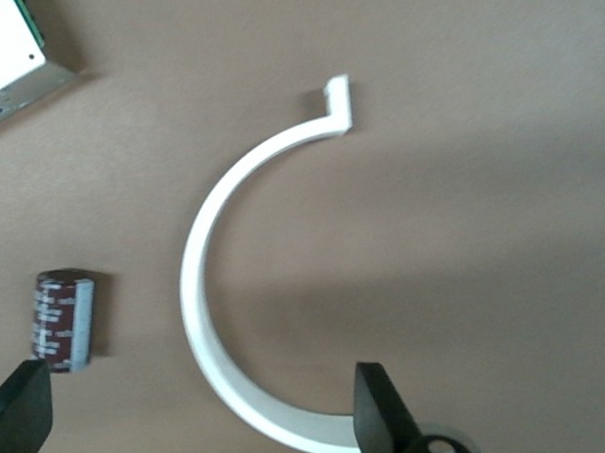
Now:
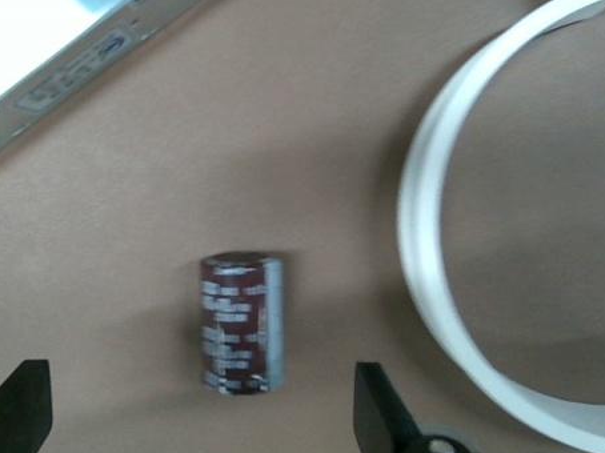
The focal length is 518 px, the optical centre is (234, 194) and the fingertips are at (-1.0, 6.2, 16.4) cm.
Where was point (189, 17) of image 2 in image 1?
[58, 94]
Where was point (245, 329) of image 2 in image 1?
[56, 327]
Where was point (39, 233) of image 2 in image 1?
out of view
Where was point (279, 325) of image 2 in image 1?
[84, 327]
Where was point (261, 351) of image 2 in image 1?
[67, 343]
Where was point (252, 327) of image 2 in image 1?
[61, 326]
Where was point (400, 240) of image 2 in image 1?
[181, 279]
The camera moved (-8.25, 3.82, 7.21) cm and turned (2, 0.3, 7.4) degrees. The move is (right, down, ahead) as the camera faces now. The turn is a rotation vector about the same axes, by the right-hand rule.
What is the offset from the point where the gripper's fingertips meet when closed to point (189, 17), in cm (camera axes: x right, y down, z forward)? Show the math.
Match in image 1: (58, 94)
Lens distortion: small
Without the rotation = (58, 94) rotated by (-2, -0.3, -7.4) degrees = (46, 136)
Parallax in x = 46 - 189 = -143 px
Pixels from centre = 46 - 234 = -188 px
Depth = (focal length · move right - pixels from centre · move ahead) / parallax = (518 · (-8.25) - (-188) · 7.21) / (-143) = (-4273.5 - (-1355.48)) / (-143) = -2918.02 / (-143) = 20.4 cm
Right of the camera = (x - centre x) · depth / focal length = (189 - 234) · 20.4 / 518 = -1.8 cm
Down from the camera = (y - centre y) · depth / focal length = (17 - 194) · 20.4 / 518 = -7.0 cm
From the fingertips = (right, down, depth) - fingertips = (-1.8, -7.0, 20.4) - (-1.0, 6.2, 16.4) = (-0.8, -13.2, 4.0) cm
Between the fingers? no
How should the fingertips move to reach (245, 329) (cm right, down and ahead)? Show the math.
Match in image 1: (56, 327)
Lens distortion: small
Without the rotation = (56, 327) rotated by (-2, -0.3, -7.4) degrees = (71, 369)
Parallax in x = 71 - 245 = -174 px
Pixels from centre = 71 - 234 = -163 px
Depth = (focal length · move right - pixels from centre · move ahead) / parallax = (518 · (-8.25) - (-163) · 7.21) / (-174) = (-4273.5 - (-1175.23)) / (-174) = -3098.27 / (-174) = 17.8 cm
Right of the camera = (x - centre x) · depth / focal length = (245 - 234) · 17.8 / 518 = 0.4 cm
Down from the camera = (y - centre y) · depth / focal length = (329 - 194) · 17.8 / 518 = 4.6 cm
From the fingertips = (right, down, depth) - fingertips = (0.4, 4.6, 17.8) - (-1.0, 6.2, 16.4) = (1.4, -1.6, 1.4) cm
Between the fingers? no
